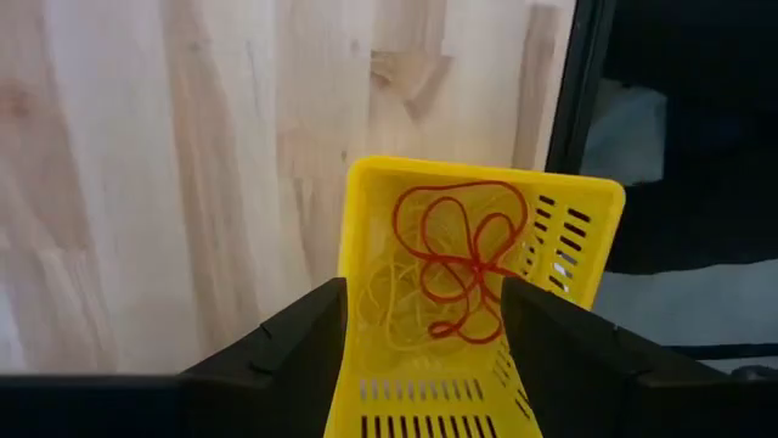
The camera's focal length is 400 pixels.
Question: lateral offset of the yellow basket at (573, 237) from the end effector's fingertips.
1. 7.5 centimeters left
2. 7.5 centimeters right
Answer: 2. 7.5 centimeters right

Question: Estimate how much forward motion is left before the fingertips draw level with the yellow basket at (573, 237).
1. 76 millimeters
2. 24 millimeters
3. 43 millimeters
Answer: 1. 76 millimeters

